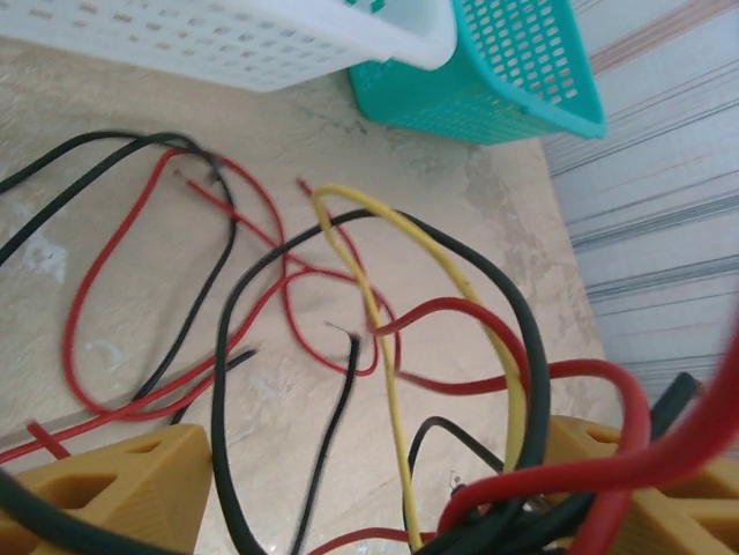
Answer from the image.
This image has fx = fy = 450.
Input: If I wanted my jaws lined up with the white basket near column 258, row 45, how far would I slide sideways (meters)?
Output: 0.047 to the left
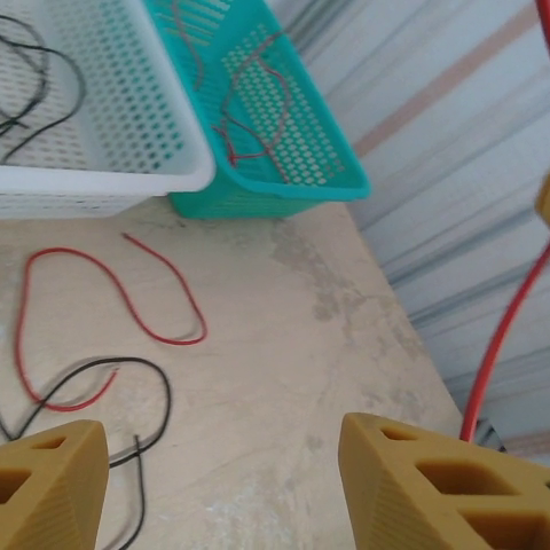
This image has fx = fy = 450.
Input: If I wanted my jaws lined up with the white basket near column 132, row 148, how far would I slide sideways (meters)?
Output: 0.078 to the left
